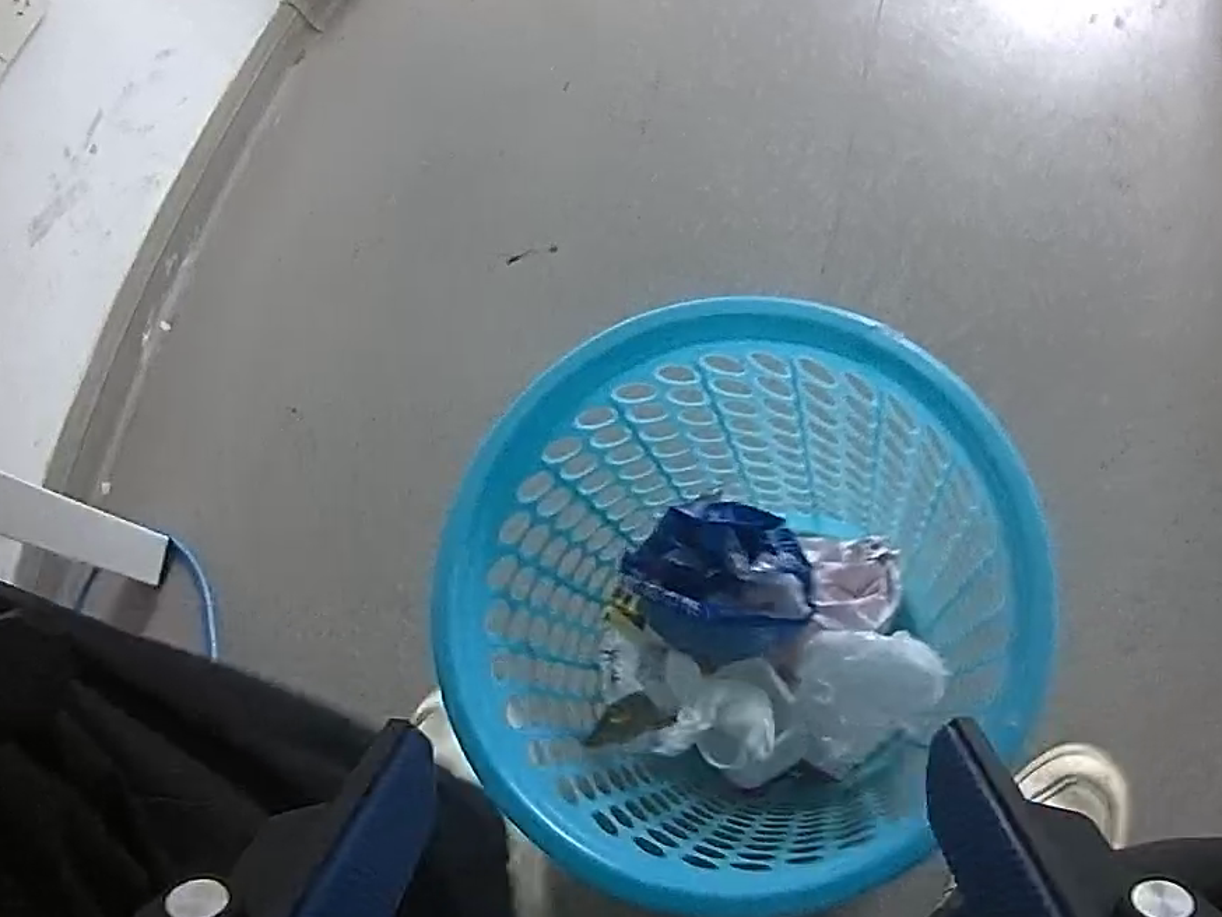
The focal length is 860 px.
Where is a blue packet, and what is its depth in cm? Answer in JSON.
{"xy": [720, 576], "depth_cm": 46.7}
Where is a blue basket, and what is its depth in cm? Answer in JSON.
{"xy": [806, 413], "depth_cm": 43.2}
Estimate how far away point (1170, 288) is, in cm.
57.4
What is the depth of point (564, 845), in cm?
32.3
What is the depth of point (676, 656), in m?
0.49
